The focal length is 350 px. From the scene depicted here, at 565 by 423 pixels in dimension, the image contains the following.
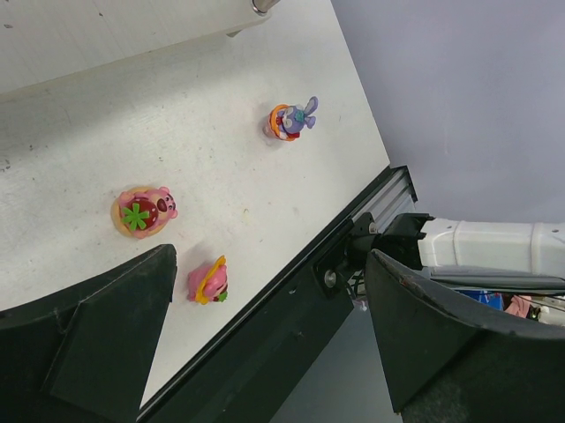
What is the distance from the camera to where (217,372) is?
418 millimetres

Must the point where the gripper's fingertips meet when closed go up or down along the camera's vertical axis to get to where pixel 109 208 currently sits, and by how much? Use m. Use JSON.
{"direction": "up", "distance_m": 0.024}

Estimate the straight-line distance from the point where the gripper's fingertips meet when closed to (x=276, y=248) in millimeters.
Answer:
361

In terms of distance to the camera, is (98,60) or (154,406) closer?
(98,60)

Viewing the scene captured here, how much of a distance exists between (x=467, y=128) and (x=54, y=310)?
76.9cm

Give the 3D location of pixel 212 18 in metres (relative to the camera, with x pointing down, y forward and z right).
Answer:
(-0.222, 0.388, -0.077)

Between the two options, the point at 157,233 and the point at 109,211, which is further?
the point at 157,233

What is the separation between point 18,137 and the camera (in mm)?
304

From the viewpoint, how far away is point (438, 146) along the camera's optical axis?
2.427 feet

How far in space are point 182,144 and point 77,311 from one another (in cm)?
36.2

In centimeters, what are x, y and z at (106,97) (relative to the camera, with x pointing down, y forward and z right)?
(-12.4, 36.1, -18.3)

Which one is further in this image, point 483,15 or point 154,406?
point 483,15

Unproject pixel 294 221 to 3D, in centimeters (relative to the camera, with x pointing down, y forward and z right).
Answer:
(1.0, 54.1, 2.1)

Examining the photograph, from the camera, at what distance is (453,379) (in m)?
0.073

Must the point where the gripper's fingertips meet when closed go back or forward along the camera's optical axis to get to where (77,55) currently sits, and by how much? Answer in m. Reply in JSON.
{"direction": "forward", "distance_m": 0.137}

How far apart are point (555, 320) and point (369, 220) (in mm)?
1092

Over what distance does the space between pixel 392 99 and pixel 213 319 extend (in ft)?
1.949

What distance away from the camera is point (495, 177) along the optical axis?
27.60 inches

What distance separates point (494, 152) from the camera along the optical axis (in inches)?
26.79

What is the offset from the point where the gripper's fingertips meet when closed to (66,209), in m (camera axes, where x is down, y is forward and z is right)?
(-0.023, 0.176, -0.197)

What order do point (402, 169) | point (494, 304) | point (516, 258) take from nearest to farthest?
point (516, 258) < point (402, 169) < point (494, 304)

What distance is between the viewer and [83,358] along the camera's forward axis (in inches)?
3.20

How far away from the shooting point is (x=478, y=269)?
0.458 metres

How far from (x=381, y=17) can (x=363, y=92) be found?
146 millimetres

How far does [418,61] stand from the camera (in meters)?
0.681

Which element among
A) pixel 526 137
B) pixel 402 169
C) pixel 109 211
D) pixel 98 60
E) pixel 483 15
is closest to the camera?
pixel 98 60

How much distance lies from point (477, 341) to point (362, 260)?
1.713ft
